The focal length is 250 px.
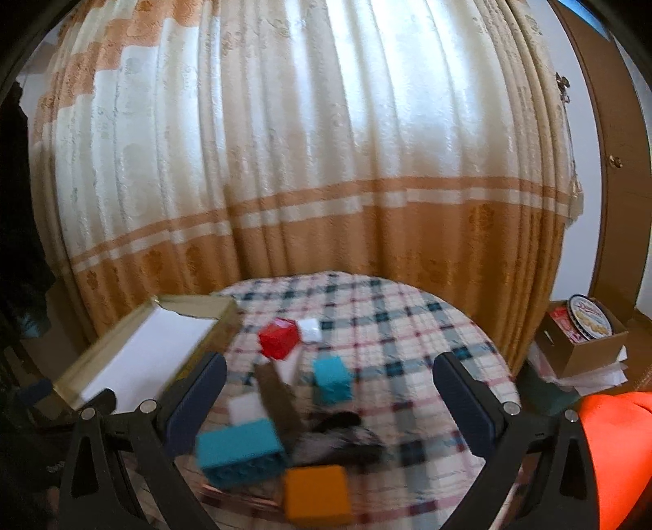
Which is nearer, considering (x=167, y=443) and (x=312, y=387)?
(x=167, y=443)

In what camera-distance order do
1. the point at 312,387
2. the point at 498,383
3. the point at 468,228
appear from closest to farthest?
the point at 498,383
the point at 312,387
the point at 468,228

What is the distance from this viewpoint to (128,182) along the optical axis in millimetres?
518

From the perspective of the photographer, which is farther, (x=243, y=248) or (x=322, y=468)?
(x=243, y=248)

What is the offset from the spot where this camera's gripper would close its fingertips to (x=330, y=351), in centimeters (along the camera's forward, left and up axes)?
(18.4, -0.1, -5.3)

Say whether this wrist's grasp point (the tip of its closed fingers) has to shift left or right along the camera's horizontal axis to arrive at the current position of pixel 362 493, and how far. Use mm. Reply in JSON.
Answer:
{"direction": "right", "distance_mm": 24}

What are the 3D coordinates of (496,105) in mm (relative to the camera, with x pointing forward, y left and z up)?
(393, -410, 430)

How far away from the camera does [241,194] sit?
1.768 feet

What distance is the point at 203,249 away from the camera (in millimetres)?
630

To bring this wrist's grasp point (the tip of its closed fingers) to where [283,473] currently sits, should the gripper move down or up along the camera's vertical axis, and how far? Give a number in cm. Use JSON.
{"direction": "down", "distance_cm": 10.8}

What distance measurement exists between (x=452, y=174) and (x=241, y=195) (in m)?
0.51

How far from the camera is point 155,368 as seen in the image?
27.9 cm

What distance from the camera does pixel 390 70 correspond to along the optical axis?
17.16 inches

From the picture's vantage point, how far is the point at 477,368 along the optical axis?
8.88 inches

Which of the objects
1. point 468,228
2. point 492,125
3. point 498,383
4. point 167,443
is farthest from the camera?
point 468,228

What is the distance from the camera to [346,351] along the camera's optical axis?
0.31 m

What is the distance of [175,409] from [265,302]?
0.40 m

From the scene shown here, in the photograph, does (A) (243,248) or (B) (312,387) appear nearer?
(B) (312,387)

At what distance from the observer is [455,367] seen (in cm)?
8.7

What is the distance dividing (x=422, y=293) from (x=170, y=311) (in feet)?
1.50

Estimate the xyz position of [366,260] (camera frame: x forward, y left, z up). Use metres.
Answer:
(0.539, -0.082, 0.045)

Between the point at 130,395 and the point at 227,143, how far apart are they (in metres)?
0.55

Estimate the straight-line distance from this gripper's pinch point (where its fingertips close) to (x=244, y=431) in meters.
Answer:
0.11

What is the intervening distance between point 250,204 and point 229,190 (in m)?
0.07

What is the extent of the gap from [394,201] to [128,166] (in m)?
0.75

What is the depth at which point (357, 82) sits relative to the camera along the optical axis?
0.44m

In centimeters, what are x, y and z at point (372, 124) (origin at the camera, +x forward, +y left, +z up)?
(47.1, -9.6, 34.7)
